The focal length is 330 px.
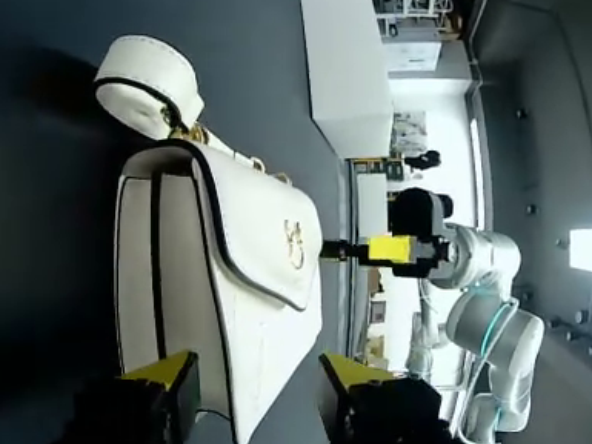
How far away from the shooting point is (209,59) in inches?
8.97

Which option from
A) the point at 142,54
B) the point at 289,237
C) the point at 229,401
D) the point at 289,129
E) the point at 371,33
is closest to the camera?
the point at 142,54

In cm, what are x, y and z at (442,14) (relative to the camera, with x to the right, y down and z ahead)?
(231.3, -315.0, 385.4)

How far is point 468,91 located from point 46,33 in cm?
647.2

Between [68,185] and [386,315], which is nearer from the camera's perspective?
[68,185]

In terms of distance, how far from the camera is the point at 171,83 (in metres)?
0.103

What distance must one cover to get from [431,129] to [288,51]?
5.886 metres

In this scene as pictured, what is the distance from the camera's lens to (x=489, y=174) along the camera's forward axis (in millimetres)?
4851

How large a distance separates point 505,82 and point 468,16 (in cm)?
121.1

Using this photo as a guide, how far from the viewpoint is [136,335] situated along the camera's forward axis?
0.128 metres

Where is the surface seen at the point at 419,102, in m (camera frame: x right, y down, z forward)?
(2.368, -2.269, 5.582)

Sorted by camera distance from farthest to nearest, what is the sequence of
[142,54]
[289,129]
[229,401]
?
[289,129] > [229,401] > [142,54]

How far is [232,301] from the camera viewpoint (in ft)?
0.431

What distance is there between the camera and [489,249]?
1.451 feet

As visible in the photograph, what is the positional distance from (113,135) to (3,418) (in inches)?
5.31

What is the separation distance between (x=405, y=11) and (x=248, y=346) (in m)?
4.586

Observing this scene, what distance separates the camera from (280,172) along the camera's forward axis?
0.389 m

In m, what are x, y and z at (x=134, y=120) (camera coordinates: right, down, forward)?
(-0.072, -0.048, 0.131)

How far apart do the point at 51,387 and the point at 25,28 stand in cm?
14.8

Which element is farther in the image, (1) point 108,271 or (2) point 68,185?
(1) point 108,271

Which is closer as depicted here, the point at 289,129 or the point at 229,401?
the point at 229,401

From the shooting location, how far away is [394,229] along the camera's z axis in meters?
0.430

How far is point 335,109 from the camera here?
56.9 centimetres
